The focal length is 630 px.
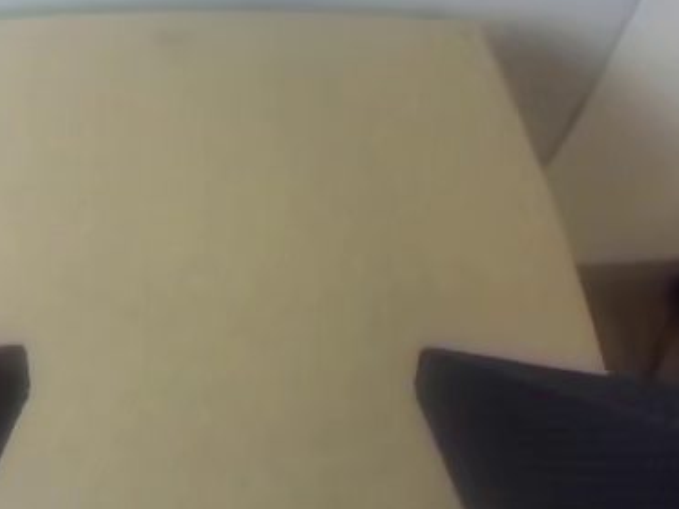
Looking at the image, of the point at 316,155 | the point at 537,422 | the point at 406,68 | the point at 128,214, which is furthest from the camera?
the point at 406,68

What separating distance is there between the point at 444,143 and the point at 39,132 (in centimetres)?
32.8

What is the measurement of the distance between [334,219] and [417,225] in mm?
62

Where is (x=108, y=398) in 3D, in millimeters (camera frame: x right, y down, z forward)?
(-136, 89, 355)

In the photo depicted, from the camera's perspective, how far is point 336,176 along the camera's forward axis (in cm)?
47.0

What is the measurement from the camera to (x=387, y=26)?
0.578 metres

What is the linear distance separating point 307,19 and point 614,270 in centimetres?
110.1

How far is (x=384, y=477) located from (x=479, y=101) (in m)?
0.337

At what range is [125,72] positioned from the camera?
1.613 feet

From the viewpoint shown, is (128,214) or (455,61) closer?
(128,214)

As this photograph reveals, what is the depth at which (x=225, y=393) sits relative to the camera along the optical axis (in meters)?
0.371

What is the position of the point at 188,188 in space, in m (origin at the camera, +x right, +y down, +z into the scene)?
(-0.108, -0.047, 0.443)

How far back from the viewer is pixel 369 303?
421mm

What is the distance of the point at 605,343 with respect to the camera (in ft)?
4.655

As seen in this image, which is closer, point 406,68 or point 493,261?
point 493,261

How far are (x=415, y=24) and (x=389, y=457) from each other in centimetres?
41.1

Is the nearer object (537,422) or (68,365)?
(537,422)

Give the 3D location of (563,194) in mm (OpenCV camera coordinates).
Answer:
(411, -102, 1092)

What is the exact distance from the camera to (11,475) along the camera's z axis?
0.316 m

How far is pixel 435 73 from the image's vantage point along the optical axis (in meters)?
0.551

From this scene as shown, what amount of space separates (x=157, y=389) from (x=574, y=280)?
12.22 inches

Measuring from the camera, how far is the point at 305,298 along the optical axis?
414 mm

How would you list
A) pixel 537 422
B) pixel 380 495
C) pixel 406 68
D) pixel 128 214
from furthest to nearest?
1. pixel 406 68
2. pixel 128 214
3. pixel 380 495
4. pixel 537 422
